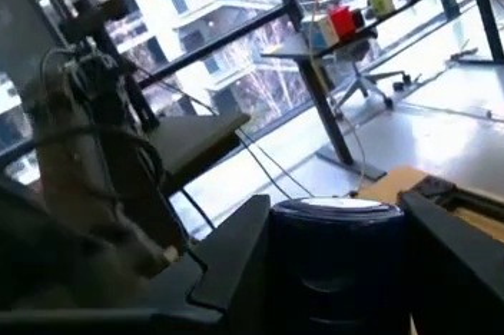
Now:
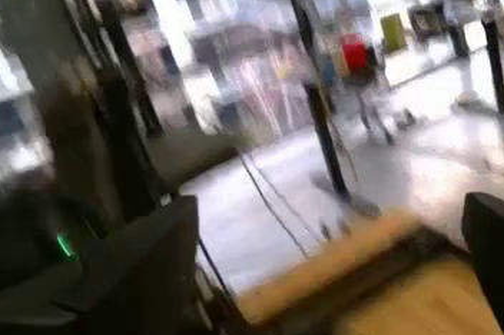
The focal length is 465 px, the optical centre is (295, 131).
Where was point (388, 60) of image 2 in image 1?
[377, 23]
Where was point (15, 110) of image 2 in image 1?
[12, 126]
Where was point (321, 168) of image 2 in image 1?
[324, 141]
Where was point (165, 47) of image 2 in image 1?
[151, 40]
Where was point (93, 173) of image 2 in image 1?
[79, 161]
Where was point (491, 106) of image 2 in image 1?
[486, 56]
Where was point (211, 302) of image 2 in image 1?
hidden
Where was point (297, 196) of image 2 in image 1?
[303, 172]
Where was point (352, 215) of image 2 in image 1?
[361, 182]
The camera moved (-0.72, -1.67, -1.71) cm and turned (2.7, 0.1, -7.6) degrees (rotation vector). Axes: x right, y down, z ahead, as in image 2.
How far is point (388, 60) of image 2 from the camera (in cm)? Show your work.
Match in image 1: (377, 23)
Lens distortion: small
Without the rotation = (377, 23) rotated by (-2.7, -0.1, 7.6) degrees = (387, 57)
Parallax in y = 57 - 60 = -3 px, too small to triangulate
Depth by eye ≈ 246.9 cm
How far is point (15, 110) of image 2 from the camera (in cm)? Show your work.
Match in image 1: (12, 126)
Lens distortion: small
Without the rotation = (12, 126) rotated by (-2.7, -0.1, 7.6) degrees = (13, 110)
Parallax in x = 13 - 15 = -2 px, too small to triangulate
Depth by eye ≈ 307.2 cm
